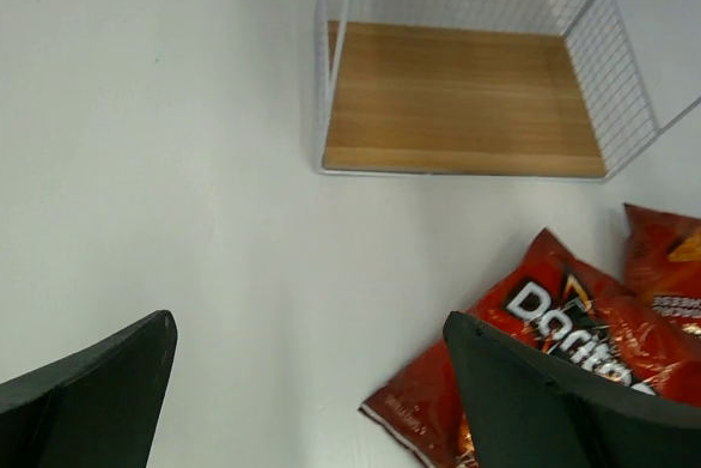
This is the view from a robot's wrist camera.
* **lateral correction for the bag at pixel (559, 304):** right
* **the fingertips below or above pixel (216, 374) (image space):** above
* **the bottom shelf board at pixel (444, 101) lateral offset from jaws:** 128 mm right
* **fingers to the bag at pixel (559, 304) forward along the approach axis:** 131 mm
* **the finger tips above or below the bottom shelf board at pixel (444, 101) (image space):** below
